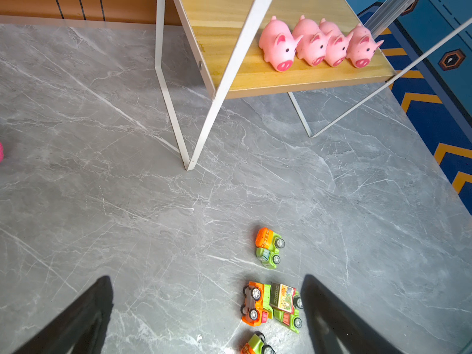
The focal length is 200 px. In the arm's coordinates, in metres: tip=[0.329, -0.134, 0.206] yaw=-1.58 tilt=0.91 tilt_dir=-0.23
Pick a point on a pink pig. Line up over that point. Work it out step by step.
Pink pig: at (277, 42)
Spot straight below the gripper: (169, 274)
Offset right in the image ≈ 0.070 m
Offset up in the image ≈ 0.195 m
Image right, in the arm's axes = (cos(yaw), sin(yaw)) = (cos(-1.58), sin(-1.58)) = (-0.009, -1.000)
Image up, in the arm's axes = (-sin(yaw), cos(yaw)) = (1.000, -0.009)
Move = offset right * image right + offset up * image up = 0.070 * (-0.009, -1.000) + 0.195 * (1.000, -0.009) = (0.194, -0.072) m
Goal = tip + move = (0.329, -0.134) + (0.194, -0.072) = (0.523, -0.206) m
Distance to move = sqrt(0.194^2 + (-0.072)^2) = 0.207 m
Lined up to begin with (within 0.02 m)? 0.207 >= 0.02, so no
